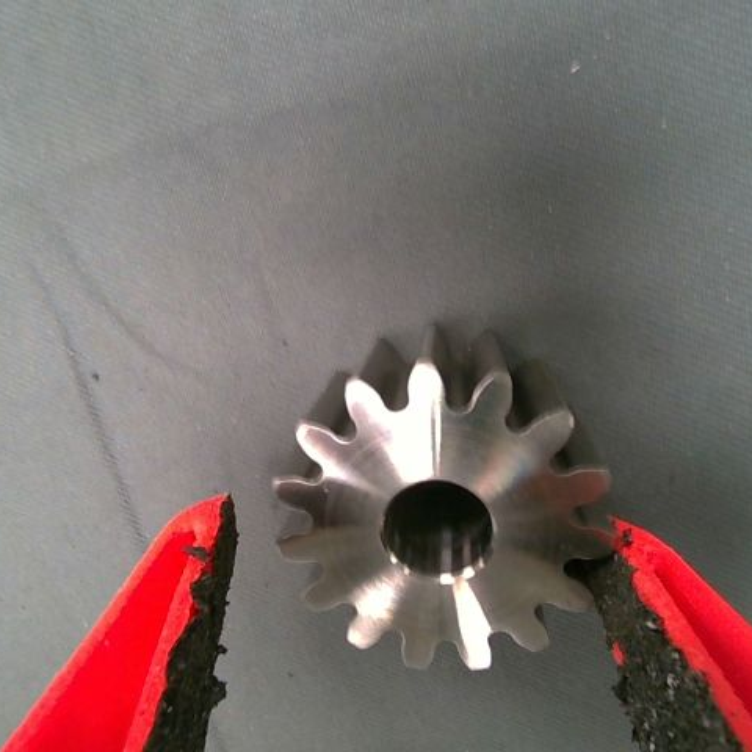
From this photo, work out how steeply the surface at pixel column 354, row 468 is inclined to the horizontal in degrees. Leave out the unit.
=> 8
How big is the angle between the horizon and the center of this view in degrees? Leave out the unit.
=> 72
